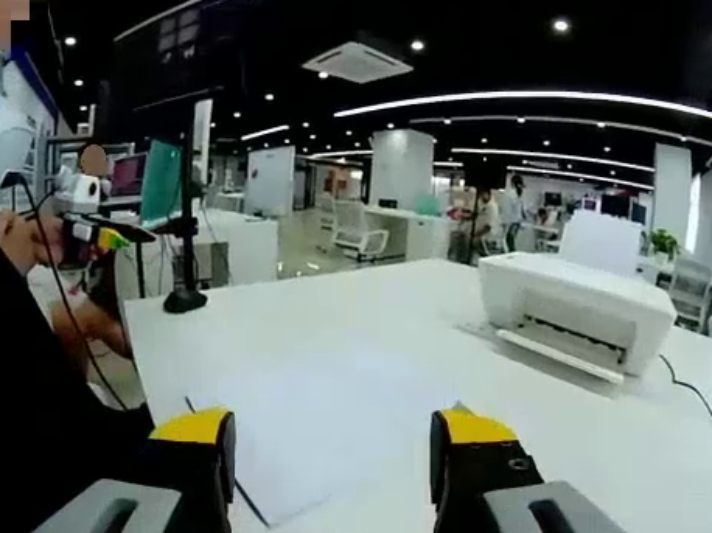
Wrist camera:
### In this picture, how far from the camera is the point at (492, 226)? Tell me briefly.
Estimated at 4.01m.

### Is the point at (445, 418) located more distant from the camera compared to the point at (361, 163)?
no

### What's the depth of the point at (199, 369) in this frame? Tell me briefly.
Looks like 0.41m.

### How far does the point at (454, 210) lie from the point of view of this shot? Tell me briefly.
The point at (454, 210) sits about 4.29m away.

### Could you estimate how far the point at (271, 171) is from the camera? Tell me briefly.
About 2.80m from the camera.

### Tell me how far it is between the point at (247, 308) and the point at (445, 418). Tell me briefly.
Around 0.61m, point to point.

